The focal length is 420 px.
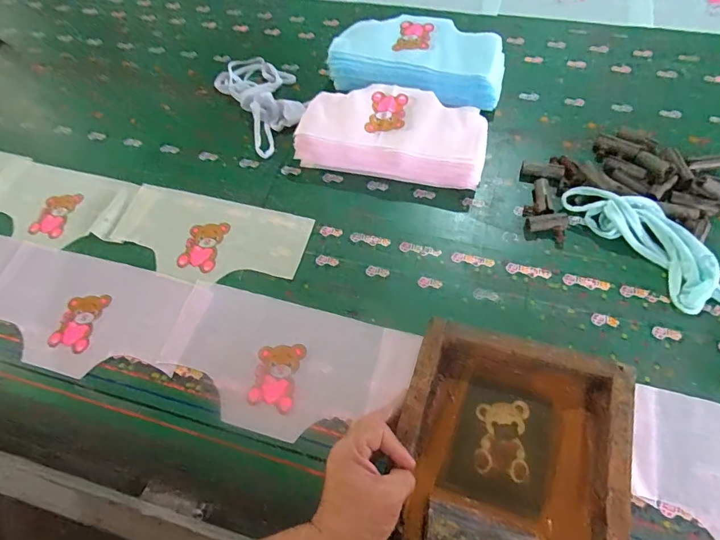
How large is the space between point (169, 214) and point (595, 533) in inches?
27.32

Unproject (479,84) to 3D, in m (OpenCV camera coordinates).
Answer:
(0.198, -0.308, 0.689)

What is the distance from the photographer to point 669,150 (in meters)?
0.65

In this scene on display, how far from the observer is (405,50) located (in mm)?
737

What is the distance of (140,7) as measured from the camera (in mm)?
990

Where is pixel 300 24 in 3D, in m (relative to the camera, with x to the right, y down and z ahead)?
(-0.132, -0.541, 0.916)

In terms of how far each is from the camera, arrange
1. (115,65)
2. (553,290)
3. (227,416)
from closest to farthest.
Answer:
(227,416) < (553,290) < (115,65)

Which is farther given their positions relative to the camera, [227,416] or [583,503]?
[227,416]

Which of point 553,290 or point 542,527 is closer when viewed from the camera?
point 542,527

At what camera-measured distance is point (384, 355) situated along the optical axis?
53.5 cm

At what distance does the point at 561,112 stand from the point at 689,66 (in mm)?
266

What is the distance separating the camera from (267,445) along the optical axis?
19.71 inches

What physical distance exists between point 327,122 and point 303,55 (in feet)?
0.95

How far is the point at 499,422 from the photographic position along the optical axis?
19.46 inches

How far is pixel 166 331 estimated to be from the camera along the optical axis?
58.3 centimetres

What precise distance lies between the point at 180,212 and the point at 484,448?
0.56 meters

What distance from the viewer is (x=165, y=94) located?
844 millimetres

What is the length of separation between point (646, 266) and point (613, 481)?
30.1cm

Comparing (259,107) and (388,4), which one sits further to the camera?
(388,4)

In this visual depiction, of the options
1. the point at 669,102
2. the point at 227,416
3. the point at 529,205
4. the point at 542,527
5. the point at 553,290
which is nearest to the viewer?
the point at 542,527

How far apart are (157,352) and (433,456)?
388 millimetres

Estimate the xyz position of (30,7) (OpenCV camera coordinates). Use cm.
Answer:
(-86.4, -68.9, 109.3)

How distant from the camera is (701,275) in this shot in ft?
1.80
